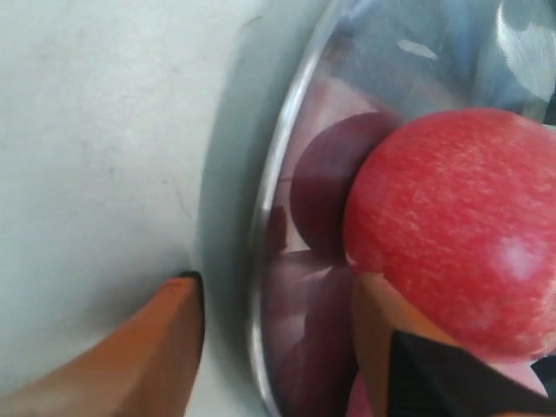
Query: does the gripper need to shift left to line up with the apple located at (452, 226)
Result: Nope.
